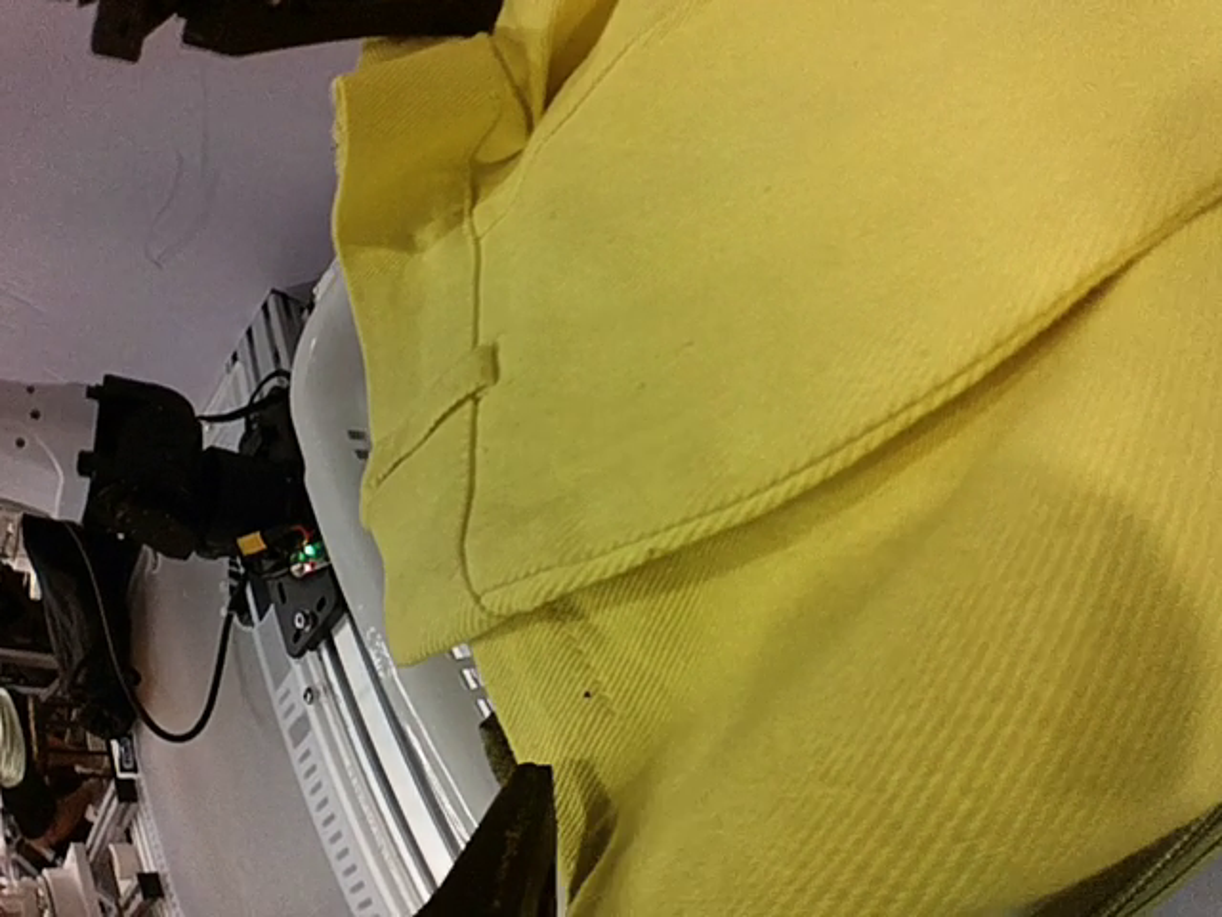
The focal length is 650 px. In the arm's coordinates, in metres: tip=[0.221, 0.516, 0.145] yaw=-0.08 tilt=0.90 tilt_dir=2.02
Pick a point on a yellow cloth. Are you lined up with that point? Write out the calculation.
Yellow cloth: pixel (791, 325)
Where the gripper would land, going straight down: (623, 788)
Error right in the image ≈ 0.035 m
Error up in the image ≈ 0.067 m
Image right, in the arm's axes = (cos(yaw), sin(yaw)) = (cos(-0.08), sin(-0.08)) = (0.997, -0.080)
Image up, in the arm's axes = (-sin(yaw), cos(yaw)) = (0.080, 0.997)
Move = error right * image right + error up * image up = 0.035 * (0.997, -0.080) + 0.067 * (0.080, 0.997) = (0.040, 0.064) m
Goal = tip + move = (0.221, 0.516) + (0.040, 0.064) = (0.261, 0.580) m
Length of the move = sqrt(0.040^2 + 0.064^2) = 0.075 m
Lined up (within 0.02 m)? 0.075 >= 0.02, so no
